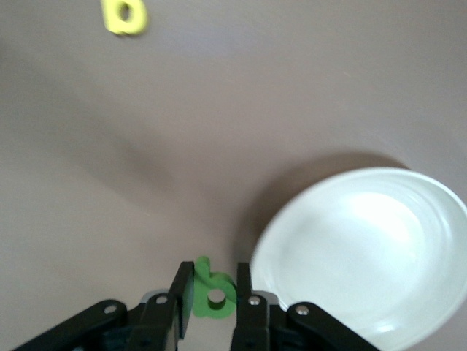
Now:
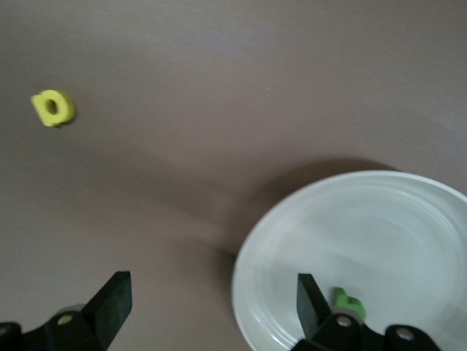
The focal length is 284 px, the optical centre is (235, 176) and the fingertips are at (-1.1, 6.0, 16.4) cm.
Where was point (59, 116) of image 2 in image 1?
[129, 25]
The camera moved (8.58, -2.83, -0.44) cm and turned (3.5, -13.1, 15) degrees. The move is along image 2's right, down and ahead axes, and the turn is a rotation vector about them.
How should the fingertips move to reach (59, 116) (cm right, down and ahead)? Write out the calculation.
In image 1: (129, 25)
Lens distortion: small
With the camera's turn undone = (129, 25) rotated by (-3.5, 13.1, -15) degrees = (170, 77)
Shift in x = 170 - 59 = 111 px
Pixels from centre = 170 - 235 = -65 px
Depth = (focal length * move right - pixels from centre * move ahead) / shift = (284 * 8.58 - (-65) * (-0.44)) / 111 = (2436.72 - 28.6) / 111 = 2408.12 / 111 = 21.7 cm
Right of the camera: about -13.7 cm
Down from the camera: about -4.7 cm
From the fingertips = (right, down, depth) - fingertips = (-13.7, -4.7, 21.7) - (-1.1, 6.0, 16.4) = (-12.6, -10.7, 5.3) cm
Between the fingers? no
